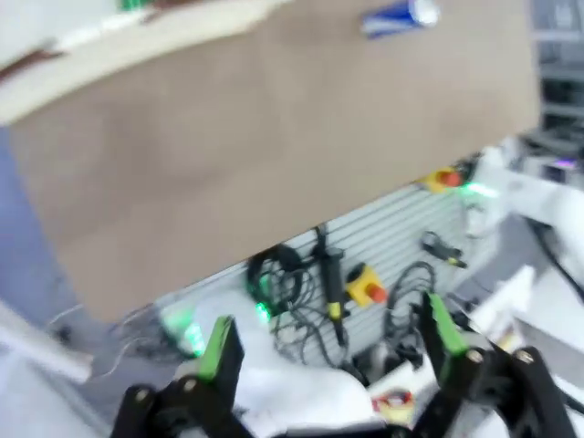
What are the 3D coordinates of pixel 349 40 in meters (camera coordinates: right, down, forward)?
(0.084, -0.317, 0.471)

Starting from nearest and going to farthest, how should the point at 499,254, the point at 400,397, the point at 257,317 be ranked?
the point at 257,317
the point at 400,397
the point at 499,254

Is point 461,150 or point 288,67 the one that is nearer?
point 288,67

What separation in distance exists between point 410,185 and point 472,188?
0.23 meters

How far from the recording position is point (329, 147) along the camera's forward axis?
1.726 feet

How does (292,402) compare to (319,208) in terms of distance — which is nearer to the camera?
(292,402)

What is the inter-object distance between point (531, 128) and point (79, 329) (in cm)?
201.1

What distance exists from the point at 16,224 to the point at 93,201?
111.6 centimetres

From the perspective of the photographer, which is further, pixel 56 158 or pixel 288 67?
pixel 288 67

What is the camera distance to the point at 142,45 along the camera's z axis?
29.9 centimetres

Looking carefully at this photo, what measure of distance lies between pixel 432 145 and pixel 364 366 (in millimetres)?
701

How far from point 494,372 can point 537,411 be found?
24 millimetres

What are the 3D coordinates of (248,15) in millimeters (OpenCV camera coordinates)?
(-56, -252, 318)

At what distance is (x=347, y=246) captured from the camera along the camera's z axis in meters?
0.79

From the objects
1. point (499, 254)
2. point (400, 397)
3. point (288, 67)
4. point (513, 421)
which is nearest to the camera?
point (513, 421)

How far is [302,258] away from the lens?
0.74 m

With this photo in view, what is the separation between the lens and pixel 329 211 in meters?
0.57

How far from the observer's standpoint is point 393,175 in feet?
1.97

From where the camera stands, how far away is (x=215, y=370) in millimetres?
100

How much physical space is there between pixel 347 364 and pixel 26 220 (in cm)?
138.0

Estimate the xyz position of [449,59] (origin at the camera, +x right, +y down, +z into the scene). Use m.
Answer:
(0.312, -0.360, 0.563)

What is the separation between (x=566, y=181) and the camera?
2.14 m

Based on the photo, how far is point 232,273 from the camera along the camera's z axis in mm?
673
